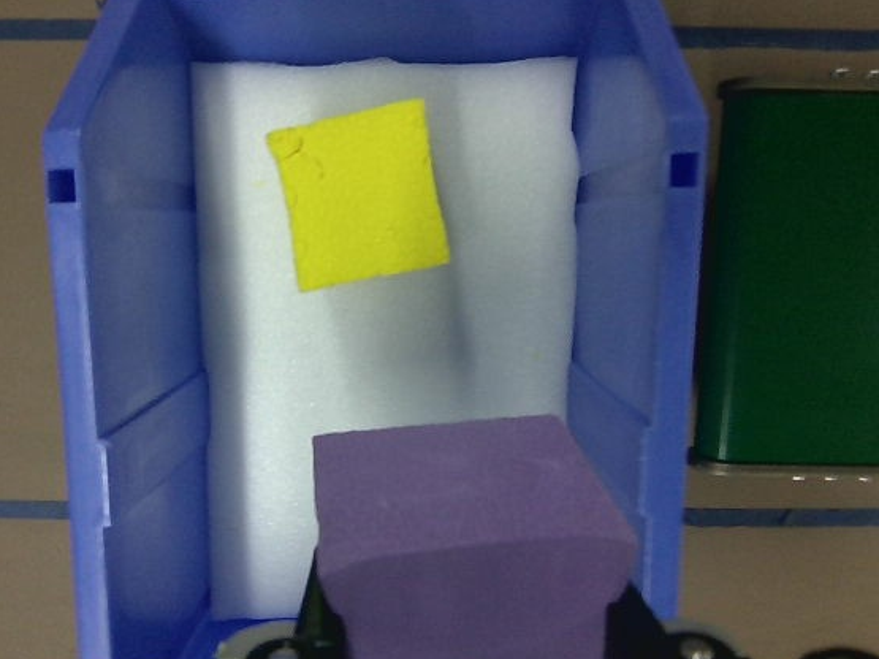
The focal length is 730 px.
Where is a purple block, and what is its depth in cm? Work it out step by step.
Position in the image: (479, 547)
Endpoints: (319, 565), (634, 557)
Size in the image = sqrt((634 - 319)**2 + (565 - 557)**2) = 315 px
Actual size ~ 5.6 cm
Distance from the camera = focal length * actual size / size in the image = 730 * 5.6 / 315 = 13.0 cm
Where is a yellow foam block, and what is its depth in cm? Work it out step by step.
Position in the image: (355, 171)
Endpoints: (344, 115), (379, 275)
Size in the image = sqrt((379 - 344)**2 + (275 - 115)**2) = 164 px
Actual size ~ 5.8 cm
Distance from the camera = focal length * actual size / size in the image = 730 * 5.8 / 164 = 25.8 cm
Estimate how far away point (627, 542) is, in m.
0.129
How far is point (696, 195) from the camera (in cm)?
22.3
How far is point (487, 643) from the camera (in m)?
0.135
